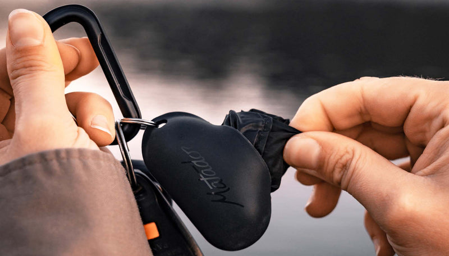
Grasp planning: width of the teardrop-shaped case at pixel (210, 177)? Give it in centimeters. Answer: 4.4cm
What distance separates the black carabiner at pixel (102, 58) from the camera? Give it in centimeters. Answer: 30.6cm
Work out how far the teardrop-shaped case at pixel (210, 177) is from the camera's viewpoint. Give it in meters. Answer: 0.296m
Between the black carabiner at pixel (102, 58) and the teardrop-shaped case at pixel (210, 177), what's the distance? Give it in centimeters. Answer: 7.6cm
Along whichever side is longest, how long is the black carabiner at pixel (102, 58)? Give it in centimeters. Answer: 6.7cm
